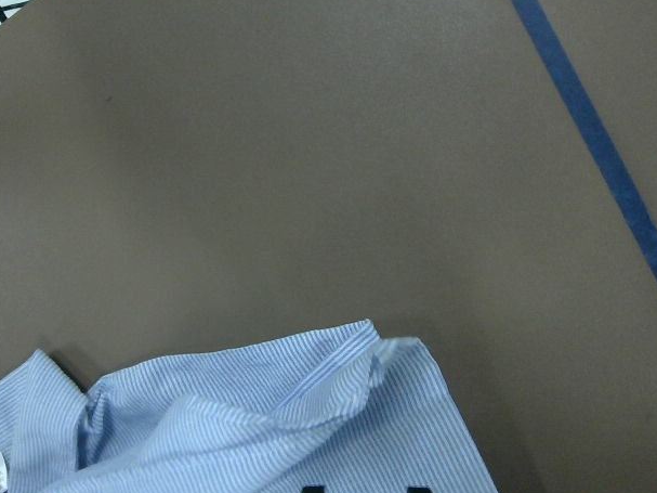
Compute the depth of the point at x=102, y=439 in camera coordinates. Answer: 298 millimetres
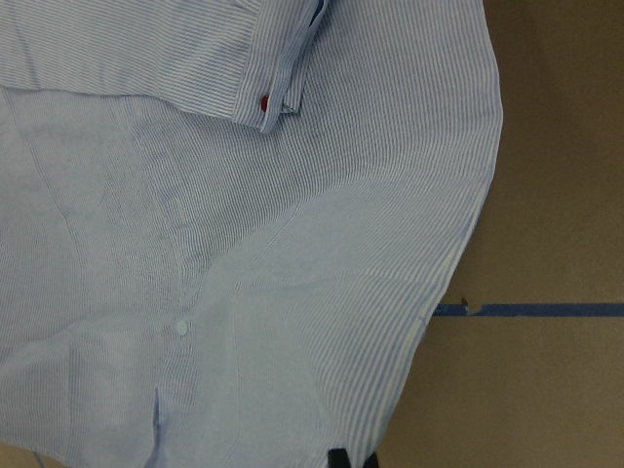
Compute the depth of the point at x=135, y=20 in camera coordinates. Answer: 331 millimetres
